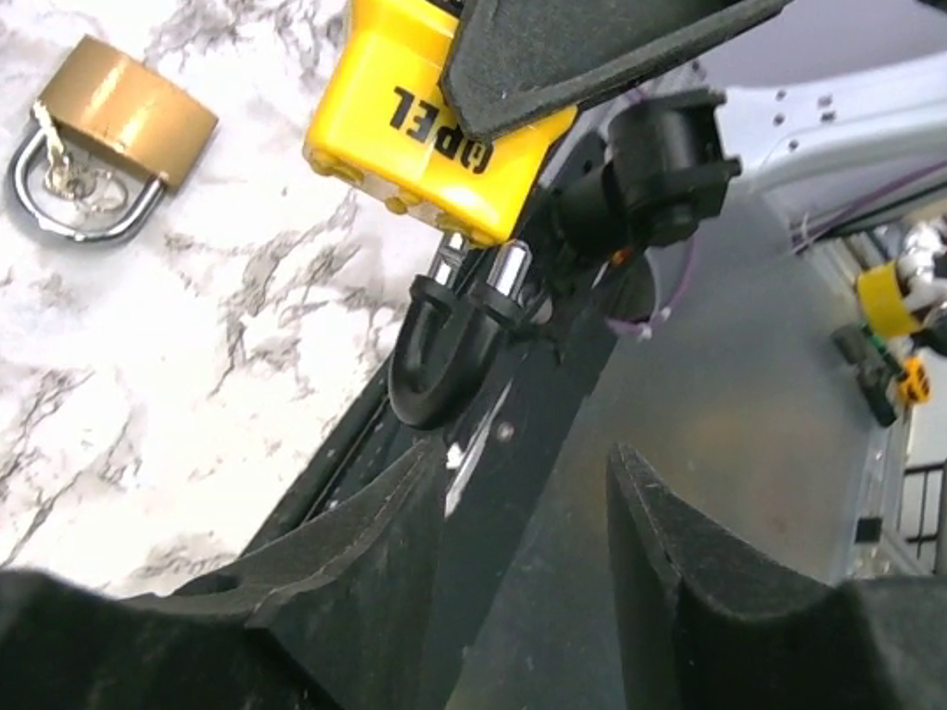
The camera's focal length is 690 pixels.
### How far forward of the tool tip is the brass padlock at (104,104), along the tool axis in inches?
8.8 in

### Which side of the fingers is the brass padlock at (104,104) on, and how far over in inches?
8.2 in to the left

